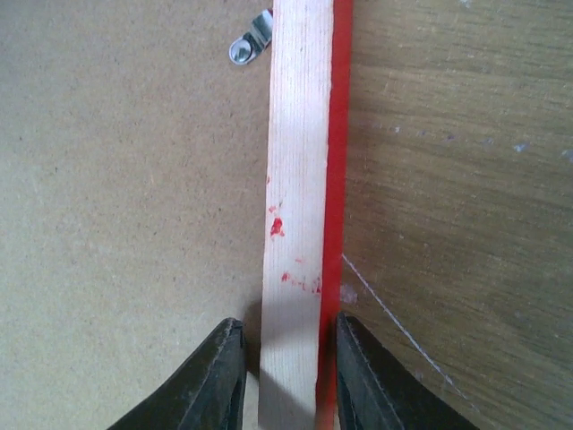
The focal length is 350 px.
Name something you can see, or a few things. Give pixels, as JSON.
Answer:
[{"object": "thin thread", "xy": [402, 328]}]

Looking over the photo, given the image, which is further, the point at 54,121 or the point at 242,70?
the point at 54,121

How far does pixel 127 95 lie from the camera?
11.2cm

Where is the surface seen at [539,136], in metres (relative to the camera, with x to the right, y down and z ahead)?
(0.060, -0.019, 0.082)

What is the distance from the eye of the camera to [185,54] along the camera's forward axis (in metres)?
0.105

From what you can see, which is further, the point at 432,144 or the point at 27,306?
the point at 27,306

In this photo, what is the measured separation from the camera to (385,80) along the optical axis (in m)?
0.094

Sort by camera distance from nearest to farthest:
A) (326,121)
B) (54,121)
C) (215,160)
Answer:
(326,121) → (215,160) → (54,121)

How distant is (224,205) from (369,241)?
0.138 feet

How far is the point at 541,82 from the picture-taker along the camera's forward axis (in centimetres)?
8.2

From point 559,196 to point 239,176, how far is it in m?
0.079

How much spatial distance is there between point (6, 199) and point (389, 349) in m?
0.149

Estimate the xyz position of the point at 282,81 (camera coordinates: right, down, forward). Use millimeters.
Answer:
(-1, -33, 85)

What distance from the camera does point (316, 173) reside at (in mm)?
82

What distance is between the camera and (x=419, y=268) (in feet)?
0.303

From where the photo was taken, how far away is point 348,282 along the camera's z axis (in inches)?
3.90

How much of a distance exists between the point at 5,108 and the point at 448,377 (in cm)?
17.8

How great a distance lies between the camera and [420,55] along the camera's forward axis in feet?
0.299
